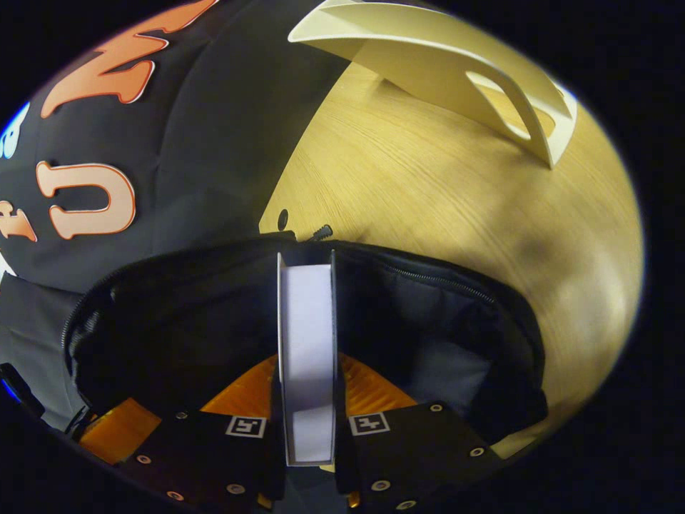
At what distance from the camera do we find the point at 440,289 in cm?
18.2

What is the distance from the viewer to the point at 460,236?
0.205m

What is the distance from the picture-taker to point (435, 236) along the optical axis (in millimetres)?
229

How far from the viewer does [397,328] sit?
8.05 inches

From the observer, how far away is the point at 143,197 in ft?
1.225

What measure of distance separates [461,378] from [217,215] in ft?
2.117

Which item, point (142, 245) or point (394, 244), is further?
point (142, 245)

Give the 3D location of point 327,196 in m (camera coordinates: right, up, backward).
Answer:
(-0.024, 0.119, -0.387)

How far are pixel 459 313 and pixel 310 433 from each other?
0.150 metres

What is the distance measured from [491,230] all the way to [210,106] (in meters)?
0.507

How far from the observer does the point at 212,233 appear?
1.934ft

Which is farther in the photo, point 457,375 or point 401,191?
point 401,191

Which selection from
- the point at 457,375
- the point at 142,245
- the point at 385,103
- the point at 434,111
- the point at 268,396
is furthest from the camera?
the point at 142,245

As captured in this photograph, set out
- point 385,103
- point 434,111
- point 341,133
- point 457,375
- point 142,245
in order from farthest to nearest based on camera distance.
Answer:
point 142,245, point 341,133, point 385,103, point 434,111, point 457,375

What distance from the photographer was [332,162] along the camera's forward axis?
0.377 metres

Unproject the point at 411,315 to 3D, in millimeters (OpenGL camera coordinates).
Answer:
(65, -59, -198)

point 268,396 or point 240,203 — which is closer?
point 268,396

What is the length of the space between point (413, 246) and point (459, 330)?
0.390 ft

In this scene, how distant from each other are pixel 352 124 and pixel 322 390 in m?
0.408

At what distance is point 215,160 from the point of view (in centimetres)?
41.6

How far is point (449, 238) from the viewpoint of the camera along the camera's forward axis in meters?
0.215

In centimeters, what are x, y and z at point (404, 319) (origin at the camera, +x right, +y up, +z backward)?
(6.0, -6.4, -20.1)

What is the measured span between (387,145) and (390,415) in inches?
12.63
